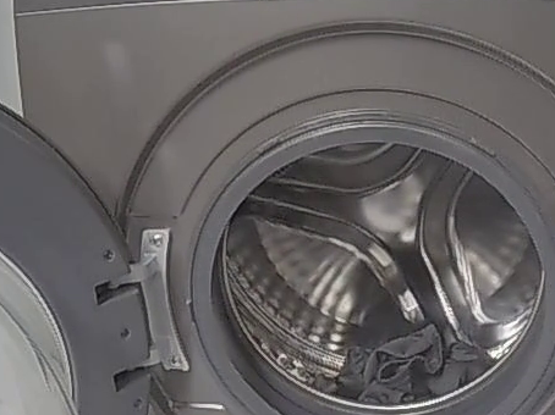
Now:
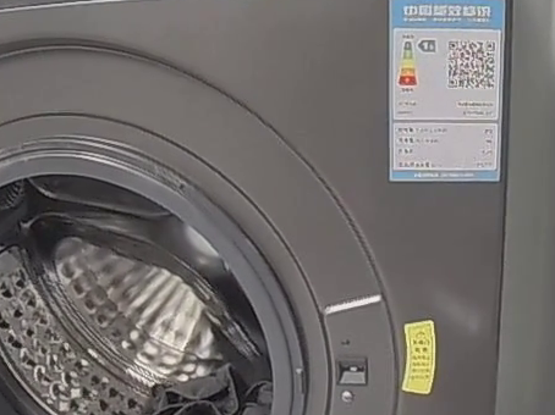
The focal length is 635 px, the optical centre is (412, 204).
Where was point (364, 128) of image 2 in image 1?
out of view
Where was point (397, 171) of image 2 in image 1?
out of view
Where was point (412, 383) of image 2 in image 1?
out of view
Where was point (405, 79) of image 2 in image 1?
out of view
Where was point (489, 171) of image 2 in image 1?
out of view
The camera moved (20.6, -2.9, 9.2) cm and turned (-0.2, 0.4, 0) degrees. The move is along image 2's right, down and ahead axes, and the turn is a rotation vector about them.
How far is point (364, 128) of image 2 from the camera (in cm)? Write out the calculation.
Same point in image 1: out of view, so can't triangulate
Depth: about 37.9 cm
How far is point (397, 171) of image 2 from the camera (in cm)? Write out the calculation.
Same point in image 1: out of view, so can't triangulate
Depth: about 38.6 cm
